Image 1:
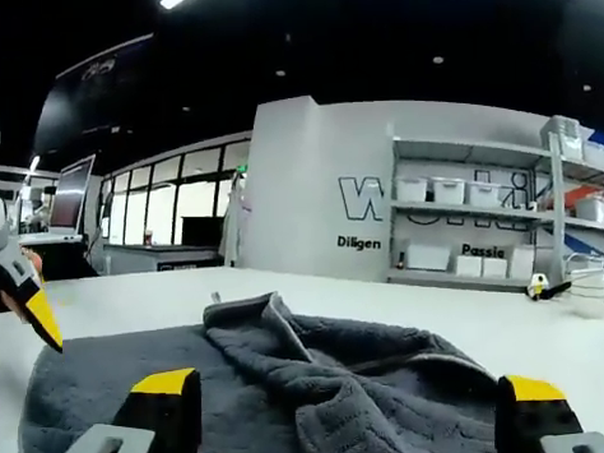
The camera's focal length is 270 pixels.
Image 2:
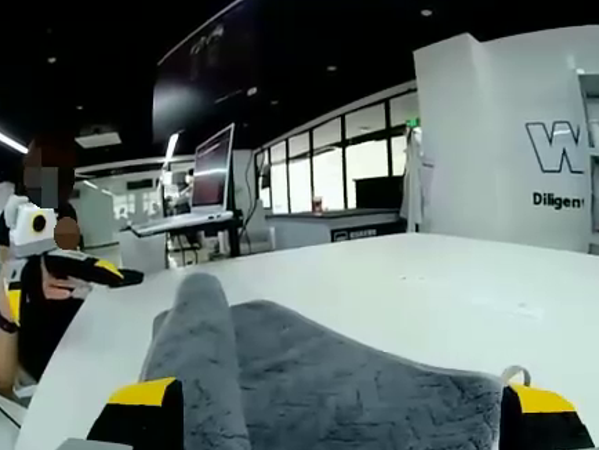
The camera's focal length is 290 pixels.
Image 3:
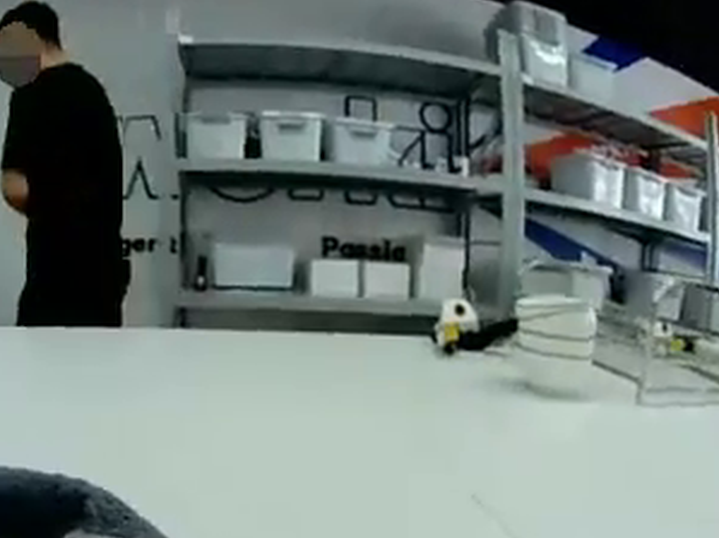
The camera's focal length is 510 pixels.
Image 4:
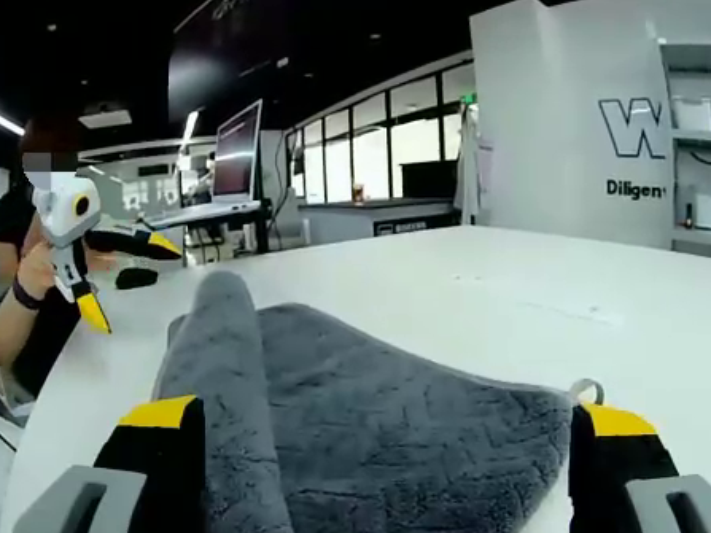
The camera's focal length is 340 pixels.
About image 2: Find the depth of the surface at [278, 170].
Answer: 20.8 ft
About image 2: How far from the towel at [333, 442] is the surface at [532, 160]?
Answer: 8.9 ft
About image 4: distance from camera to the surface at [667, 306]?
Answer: 1.0 ft
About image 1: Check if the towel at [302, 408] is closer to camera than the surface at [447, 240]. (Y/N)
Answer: Y
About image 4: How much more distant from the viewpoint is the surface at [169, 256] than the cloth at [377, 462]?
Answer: 0.7 ft
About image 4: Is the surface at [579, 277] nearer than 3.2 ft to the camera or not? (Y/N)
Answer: Y
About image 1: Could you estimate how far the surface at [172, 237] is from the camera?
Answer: 15.1 ft
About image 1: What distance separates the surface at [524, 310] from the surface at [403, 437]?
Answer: 2.1 ft
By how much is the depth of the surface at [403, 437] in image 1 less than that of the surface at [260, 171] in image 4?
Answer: 2.0 ft
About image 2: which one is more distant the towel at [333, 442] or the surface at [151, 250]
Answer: the surface at [151, 250]
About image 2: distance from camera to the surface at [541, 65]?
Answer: 5.3 ft
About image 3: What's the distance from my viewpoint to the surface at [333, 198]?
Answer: 8.9 ft
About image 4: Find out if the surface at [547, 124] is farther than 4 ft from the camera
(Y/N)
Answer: Y
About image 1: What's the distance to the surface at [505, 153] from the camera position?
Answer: 6.1 ft
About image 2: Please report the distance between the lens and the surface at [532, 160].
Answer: 6.2 ft
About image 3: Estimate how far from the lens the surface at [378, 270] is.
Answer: 7.9 ft
